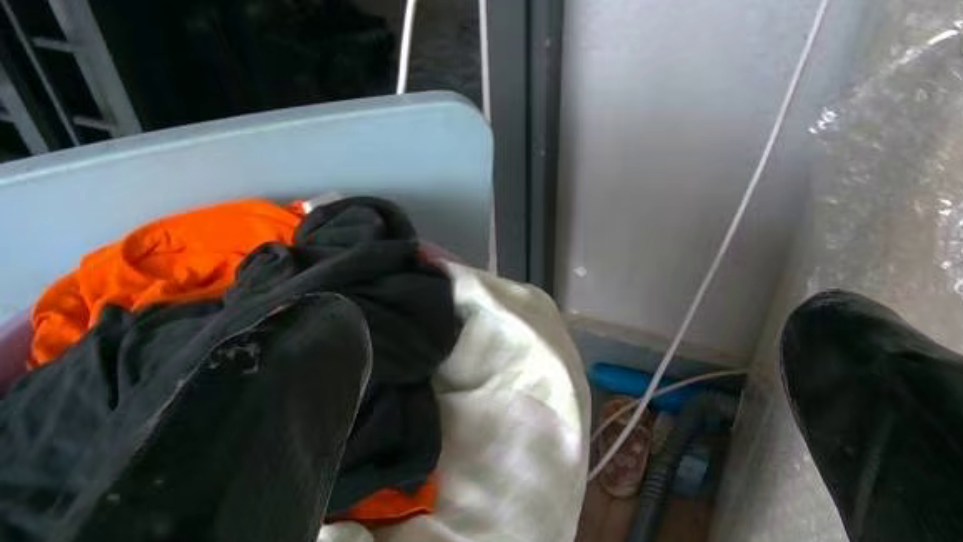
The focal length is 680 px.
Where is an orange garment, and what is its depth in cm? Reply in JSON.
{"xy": [184, 259], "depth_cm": 39.4}
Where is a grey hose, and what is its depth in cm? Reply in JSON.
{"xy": [705, 409], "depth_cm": 95.7}
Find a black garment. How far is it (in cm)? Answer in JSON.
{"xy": [945, 481], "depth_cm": 6.7}
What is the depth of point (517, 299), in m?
0.368
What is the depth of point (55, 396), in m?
0.343
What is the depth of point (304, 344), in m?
0.080
